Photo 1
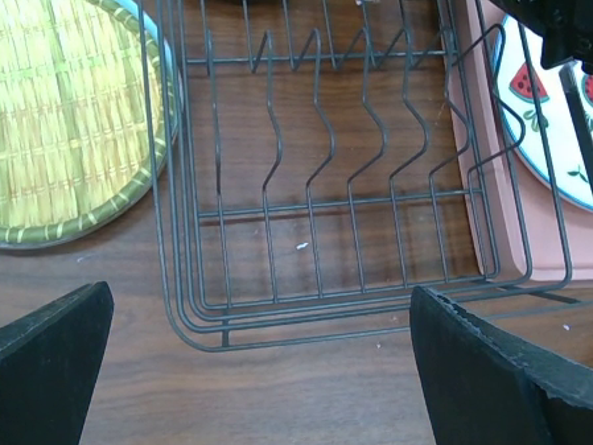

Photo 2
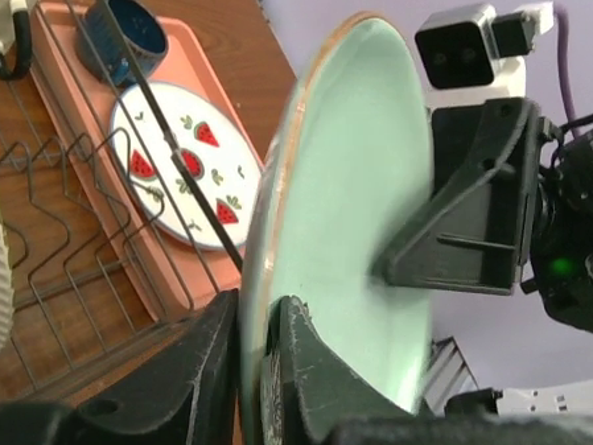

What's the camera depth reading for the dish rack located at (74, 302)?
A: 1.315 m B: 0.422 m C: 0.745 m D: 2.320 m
B
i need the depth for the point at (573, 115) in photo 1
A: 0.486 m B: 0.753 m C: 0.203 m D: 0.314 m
D
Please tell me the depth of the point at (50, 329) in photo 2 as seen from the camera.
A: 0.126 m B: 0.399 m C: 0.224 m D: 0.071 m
B
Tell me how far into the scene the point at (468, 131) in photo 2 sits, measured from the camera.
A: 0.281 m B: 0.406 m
A
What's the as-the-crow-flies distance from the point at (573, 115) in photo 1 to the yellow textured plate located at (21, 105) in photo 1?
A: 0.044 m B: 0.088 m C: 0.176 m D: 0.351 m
D
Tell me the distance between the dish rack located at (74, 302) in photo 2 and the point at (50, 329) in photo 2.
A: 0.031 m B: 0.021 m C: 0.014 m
A
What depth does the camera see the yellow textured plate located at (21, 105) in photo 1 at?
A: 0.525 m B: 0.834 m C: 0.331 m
C
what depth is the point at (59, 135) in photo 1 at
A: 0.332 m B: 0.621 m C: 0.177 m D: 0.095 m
A
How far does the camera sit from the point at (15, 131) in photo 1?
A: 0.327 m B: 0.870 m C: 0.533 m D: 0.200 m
A
